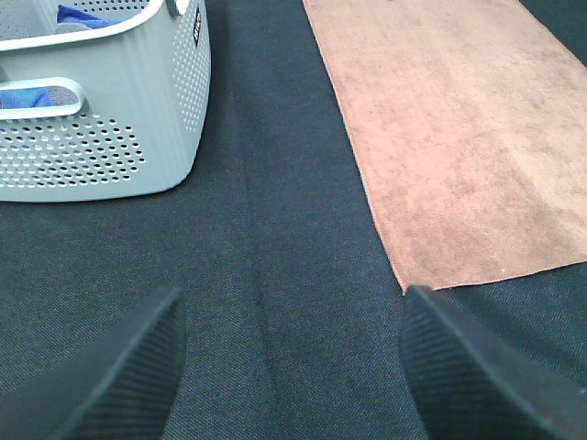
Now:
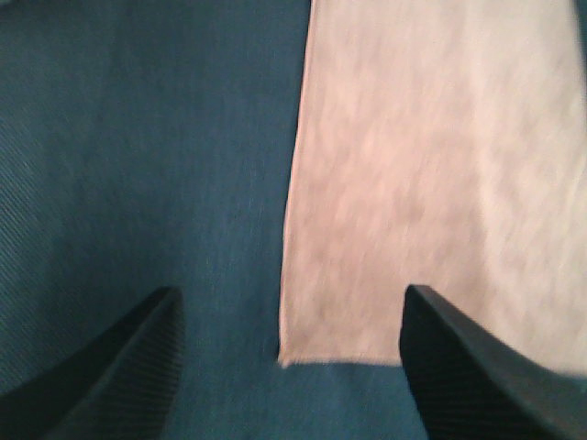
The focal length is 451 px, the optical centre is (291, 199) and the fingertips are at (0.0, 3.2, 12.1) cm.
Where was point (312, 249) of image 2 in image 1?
[399, 231]
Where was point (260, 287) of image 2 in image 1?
[375, 261]
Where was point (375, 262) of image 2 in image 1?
[451, 226]
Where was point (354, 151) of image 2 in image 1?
[403, 170]
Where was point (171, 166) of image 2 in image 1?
[295, 220]
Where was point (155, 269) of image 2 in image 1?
[308, 269]
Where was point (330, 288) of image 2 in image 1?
[423, 248]
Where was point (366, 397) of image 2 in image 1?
[484, 304]
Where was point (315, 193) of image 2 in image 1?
[387, 201]
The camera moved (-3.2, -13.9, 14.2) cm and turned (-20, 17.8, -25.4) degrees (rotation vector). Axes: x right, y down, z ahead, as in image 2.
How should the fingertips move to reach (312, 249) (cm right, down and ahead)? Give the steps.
Same point in image 1: (399, 231)
Lens distortion: small
Corrected for the turn = (399, 231) rotated by (20, -17.8, 25.4) degrees = (272, 88)
Disparity in y = 88 − 249 = -161 px
Pixels from centre = 88 − 199 = -111 px
Depth = (focal length × move down − pixels from centre × move ahead) ÷ disparity = (451 × (-13.9) − (-111) × 14.2) ÷ (-161) = (-6268.9 − (-1576.2)) ÷ (-161) = -4692.7 ÷ (-161) = 29.1 cm
Right of the camera = (x − centre x) × depth ÷ focal length = (312 − 291) × 29.1 ÷ 451 = 1.4 cm
Down from the camera = (y − centre y) × depth ÷ focal length = (249 − 199) × 29.1 ÷ 451 = 3.2 cm
From the fingertips = (right, down, depth) − fingertips = (1.4, 3.2, 29.1) − (0.0, 3.2, 12.1) = (1.4, 0.0, 17.0) cm
Would the fingertips close on that exact spot? no
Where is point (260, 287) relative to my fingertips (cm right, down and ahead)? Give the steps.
Same point in image 1: (375, 261)
Lens distortion: small
Corrected for the turn = (375, 261) rotated by (20, -17.8, 25.4) degrees = (237, 105)
Disparity in y = 105 − 287 = -182 px
Pixels from centre = 105 − 199 = -94 px
Depth = (focal length × move down − pixels from centre × move ahead) ÷ disparity = (451 × (-13.9) − (-94) × 14.2) ÷ (-182) = (-6268.9 − (-1334.8)) ÷ (-182) = -4934.1 ÷ (-182) = 27.1 cm
Right of the camera = (x − centre x) × depth ÷ focal length = (260 − 291) × 27.1 ÷ 451 = -1.9 cm
Down from the camera = (y − centre y) × depth ÷ focal length = (287 − 199) × 27.1 ÷ 451 = 5.3 cm
From the fingertips = (right, down, depth) − fingertips = (-1.9, 5.3, 27.1) − (0.0, 3.2, 12.1) = (-1.9, 2.1, 15.0) cm
Would the fingertips close on that exact spot? no
